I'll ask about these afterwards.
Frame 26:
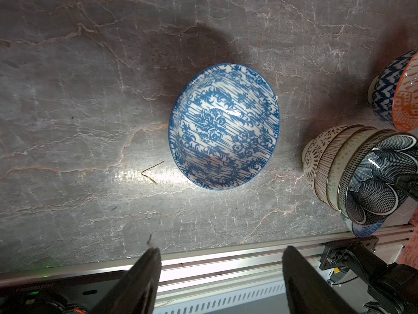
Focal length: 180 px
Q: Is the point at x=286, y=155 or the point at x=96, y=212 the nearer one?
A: point at x=96, y=212
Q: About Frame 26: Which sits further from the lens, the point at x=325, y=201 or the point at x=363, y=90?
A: point at x=363, y=90
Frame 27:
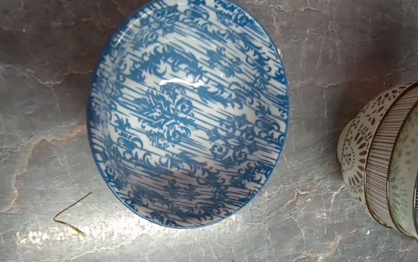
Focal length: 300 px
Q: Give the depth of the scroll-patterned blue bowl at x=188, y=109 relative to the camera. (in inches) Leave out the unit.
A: 8.5
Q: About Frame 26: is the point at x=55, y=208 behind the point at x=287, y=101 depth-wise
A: nope
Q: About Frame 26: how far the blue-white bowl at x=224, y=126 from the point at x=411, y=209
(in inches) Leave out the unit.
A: 26.2
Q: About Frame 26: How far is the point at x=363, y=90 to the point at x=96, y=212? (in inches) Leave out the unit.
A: 17.2
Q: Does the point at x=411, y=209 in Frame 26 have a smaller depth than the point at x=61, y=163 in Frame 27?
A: nope
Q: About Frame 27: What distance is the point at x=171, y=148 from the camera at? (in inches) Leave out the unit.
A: 8.4
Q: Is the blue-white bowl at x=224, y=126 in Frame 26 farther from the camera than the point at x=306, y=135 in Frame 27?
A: nope
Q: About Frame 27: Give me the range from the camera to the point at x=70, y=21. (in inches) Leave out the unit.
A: 7.4
